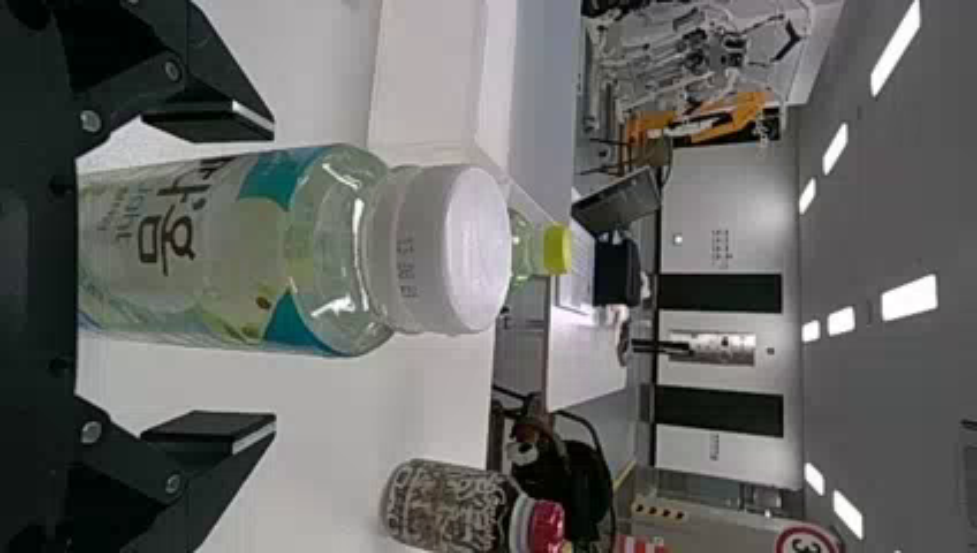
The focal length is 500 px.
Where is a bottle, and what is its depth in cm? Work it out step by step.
Location: (303, 250)
Endpoints: (294, 150), (294, 351)
Apparent span = 351 - 150 = 201 px
Physical span: about 4.8 cm
Distance = focal length * physical span / apparent span = 500 * 4.8 / 201 = 11.9 cm
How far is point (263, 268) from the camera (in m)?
0.111
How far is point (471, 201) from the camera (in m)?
0.115
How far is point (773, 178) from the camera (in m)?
6.172
